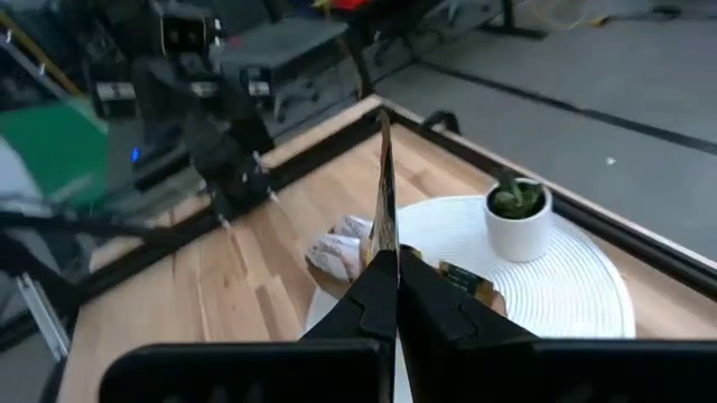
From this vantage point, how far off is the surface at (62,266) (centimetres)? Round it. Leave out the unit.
67
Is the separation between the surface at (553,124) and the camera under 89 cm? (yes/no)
No
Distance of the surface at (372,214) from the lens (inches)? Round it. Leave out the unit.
24
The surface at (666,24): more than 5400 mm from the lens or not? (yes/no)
No
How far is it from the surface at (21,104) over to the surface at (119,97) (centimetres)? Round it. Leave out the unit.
324
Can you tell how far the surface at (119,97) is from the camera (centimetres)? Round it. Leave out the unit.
35
